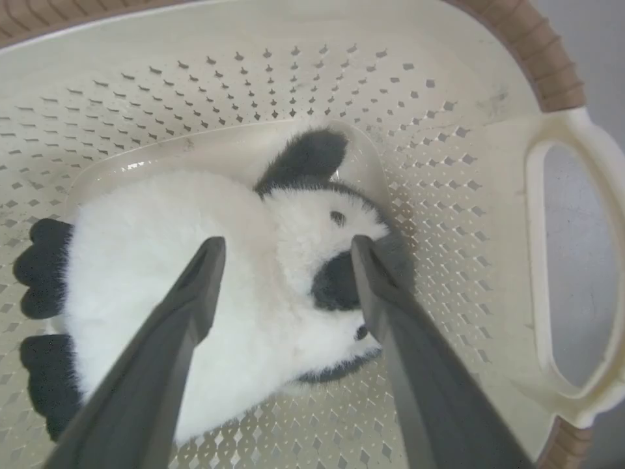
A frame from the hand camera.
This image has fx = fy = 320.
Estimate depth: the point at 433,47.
roughly 5.0 in

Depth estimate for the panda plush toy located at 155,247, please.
roughly 5.7 in

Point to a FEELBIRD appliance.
The camera can't see the FEELBIRD appliance from here.

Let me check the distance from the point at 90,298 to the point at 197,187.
roughly 2.8 in

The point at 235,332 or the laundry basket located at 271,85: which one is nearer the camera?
the point at 235,332

